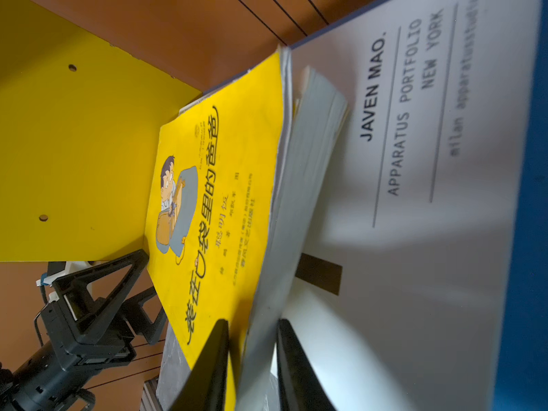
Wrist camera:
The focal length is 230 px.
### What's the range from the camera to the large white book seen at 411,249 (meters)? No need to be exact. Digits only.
0.09

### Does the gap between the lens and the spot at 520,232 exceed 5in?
no

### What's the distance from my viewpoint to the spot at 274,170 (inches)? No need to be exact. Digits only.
3

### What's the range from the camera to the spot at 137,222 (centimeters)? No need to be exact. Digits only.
24

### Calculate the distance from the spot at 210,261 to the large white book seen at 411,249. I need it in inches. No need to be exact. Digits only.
4

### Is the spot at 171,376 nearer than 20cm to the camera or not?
no

